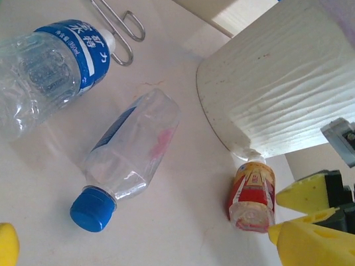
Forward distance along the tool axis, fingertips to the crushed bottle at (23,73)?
It's 9.9 cm.
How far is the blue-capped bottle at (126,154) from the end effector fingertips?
The fingertips are 12.9 cm from the blue-capped bottle at (126,154).
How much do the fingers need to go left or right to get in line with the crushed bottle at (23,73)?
Approximately 7.9 cm to the left.
